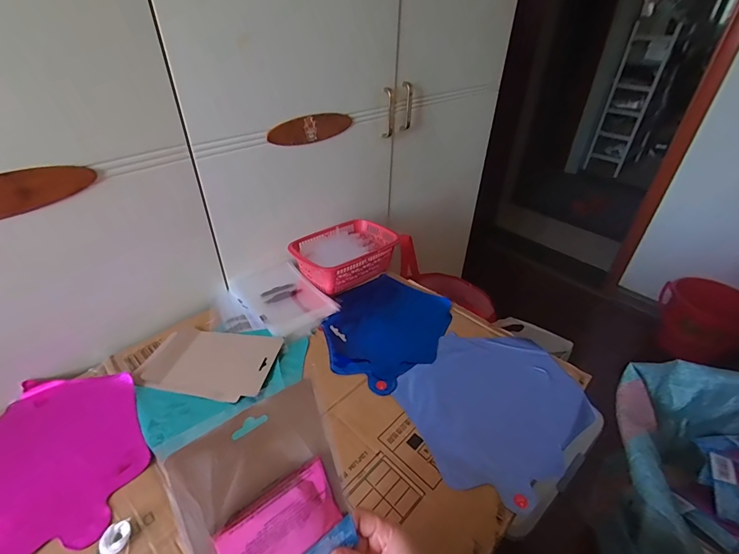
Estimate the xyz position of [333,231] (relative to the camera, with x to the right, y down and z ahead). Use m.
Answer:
(-0.081, -0.101, 0.816)

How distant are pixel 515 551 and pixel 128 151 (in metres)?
1.099

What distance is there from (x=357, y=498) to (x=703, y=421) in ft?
2.297

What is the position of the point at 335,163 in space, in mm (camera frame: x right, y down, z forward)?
(-82, -268, 871)

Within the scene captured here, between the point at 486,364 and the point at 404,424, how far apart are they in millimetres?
183

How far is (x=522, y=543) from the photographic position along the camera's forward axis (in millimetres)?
801

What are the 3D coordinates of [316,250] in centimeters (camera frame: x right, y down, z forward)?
(-11.2, -5.6, 77.6)

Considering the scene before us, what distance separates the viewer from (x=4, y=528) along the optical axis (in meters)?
0.395

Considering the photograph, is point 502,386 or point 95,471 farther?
point 502,386

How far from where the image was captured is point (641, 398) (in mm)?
620

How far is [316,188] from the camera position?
88.5 cm

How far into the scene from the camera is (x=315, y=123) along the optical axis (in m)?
0.706

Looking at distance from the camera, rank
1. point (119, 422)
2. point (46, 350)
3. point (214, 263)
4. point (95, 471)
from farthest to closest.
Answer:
point (214, 263) → point (46, 350) → point (119, 422) → point (95, 471)

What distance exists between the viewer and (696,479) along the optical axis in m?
0.648

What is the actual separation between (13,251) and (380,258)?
0.586 metres

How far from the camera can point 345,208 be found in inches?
36.96

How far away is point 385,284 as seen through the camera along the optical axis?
2.578 feet

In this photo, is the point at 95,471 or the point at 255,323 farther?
the point at 255,323

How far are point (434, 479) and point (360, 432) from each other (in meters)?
0.109

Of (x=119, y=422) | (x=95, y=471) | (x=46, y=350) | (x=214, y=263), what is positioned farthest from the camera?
(x=214, y=263)

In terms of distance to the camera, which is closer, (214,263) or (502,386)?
(502,386)

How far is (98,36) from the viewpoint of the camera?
55.7 centimetres

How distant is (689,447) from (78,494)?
949 mm
